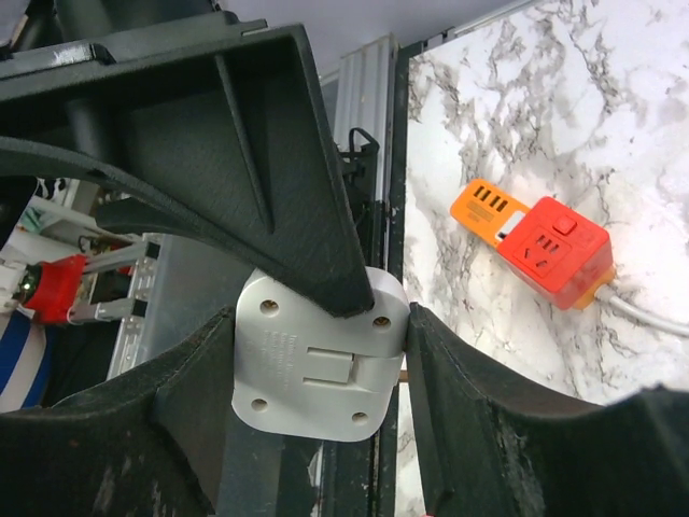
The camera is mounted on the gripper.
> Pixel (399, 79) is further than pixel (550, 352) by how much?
22.9 centimeters, approximately.
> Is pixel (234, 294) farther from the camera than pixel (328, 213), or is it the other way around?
My answer is pixel (234, 294).
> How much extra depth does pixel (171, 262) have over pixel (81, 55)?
Approximately 69.1 centimeters.
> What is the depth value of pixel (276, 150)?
Maybe 11.9 centimeters.
